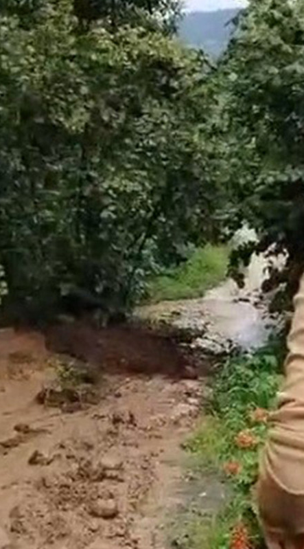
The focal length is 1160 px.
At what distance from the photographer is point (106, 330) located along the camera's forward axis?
9936 mm

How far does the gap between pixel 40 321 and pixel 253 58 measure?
2835 millimetres

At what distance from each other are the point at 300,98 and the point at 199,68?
153 centimetres

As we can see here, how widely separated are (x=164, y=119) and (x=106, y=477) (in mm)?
4159

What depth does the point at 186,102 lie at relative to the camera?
9.62m

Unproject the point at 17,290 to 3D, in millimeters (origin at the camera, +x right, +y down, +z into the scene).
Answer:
(-1102, 129, 9520)

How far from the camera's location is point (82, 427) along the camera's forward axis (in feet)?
23.3

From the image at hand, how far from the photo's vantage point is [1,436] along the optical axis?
273 inches

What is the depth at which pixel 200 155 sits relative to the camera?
31.3 feet

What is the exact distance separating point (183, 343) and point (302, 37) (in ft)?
9.86

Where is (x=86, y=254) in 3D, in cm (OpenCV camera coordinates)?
(-55, -17, 979)

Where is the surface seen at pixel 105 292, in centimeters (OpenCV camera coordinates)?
(-41, 15, 1015)

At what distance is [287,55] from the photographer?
335 inches

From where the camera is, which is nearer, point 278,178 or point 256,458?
point 256,458

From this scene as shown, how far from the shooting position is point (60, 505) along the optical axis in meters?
5.62

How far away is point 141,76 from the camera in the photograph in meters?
9.33

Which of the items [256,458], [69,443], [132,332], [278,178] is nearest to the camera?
[256,458]

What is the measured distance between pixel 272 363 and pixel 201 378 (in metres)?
0.70

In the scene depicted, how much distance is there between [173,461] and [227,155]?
3468 mm

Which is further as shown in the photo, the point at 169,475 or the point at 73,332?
the point at 73,332

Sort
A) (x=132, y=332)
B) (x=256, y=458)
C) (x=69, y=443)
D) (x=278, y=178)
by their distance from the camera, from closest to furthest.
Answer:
(x=256, y=458), (x=69, y=443), (x=278, y=178), (x=132, y=332)

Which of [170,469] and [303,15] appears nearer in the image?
[170,469]

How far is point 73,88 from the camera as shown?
28.8ft
